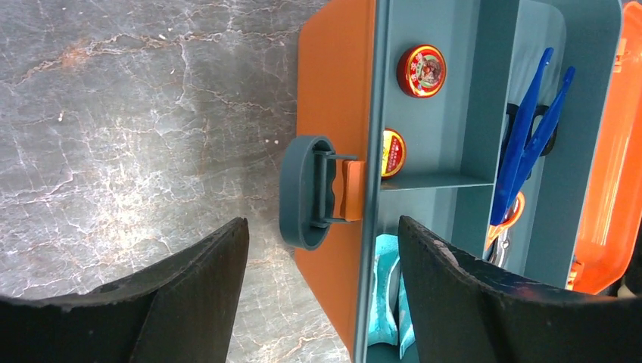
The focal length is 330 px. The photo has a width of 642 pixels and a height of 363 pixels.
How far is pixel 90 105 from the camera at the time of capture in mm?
204

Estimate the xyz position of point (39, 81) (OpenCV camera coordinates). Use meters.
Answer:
(-0.170, -0.060, 0.193)

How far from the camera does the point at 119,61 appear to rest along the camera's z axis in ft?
0.673

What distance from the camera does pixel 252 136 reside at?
0.807 feet

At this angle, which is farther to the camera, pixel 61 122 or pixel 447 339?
pixel 61 122

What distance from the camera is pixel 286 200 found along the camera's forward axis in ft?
0.429

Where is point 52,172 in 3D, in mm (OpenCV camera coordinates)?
(-173, -7, 204)

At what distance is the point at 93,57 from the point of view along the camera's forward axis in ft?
0.656

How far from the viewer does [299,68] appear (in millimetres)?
232

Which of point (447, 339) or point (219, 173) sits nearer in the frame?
point (447, 339)

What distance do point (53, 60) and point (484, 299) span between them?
252mm

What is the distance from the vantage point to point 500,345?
6.2 centimetres

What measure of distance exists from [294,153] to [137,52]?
0.497 feet

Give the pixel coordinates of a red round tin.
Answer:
[421,71]

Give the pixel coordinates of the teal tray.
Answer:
(454, 121)

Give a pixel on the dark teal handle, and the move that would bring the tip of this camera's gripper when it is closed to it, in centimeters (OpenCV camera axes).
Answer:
[303,193], offset (-0.7, -1.4, -1.8)

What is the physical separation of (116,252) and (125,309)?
0.206 m

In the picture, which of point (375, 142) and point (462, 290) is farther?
point (375, 142)

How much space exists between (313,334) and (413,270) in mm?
220

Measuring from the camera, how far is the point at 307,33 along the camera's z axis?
214 mm
